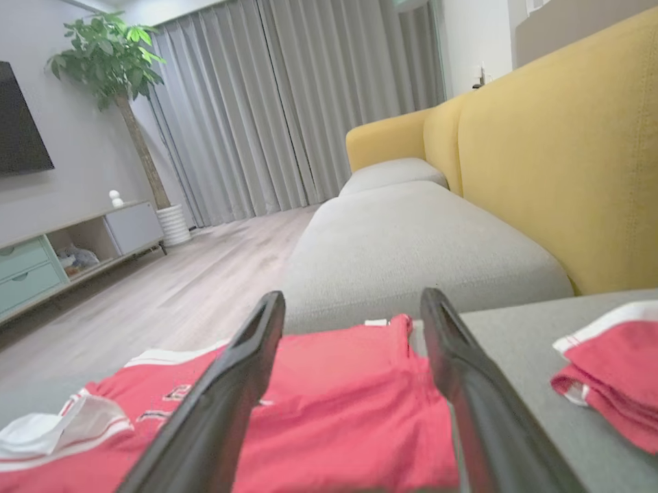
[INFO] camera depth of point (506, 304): 0.52 metres.
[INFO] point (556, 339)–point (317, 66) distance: 3.60 metres.
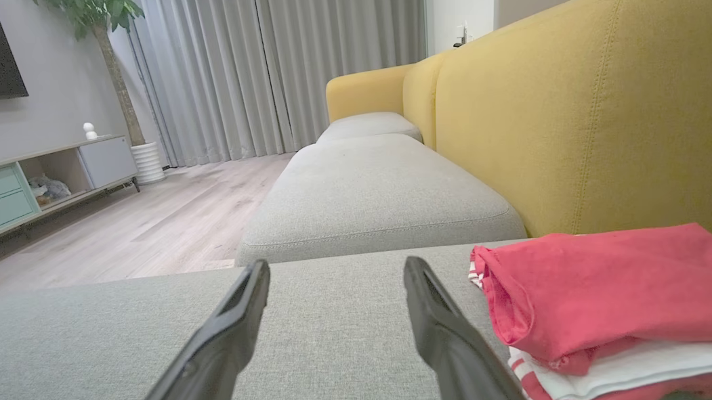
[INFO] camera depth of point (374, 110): 2.78 metres.
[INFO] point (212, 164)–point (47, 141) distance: 1.52 metres.
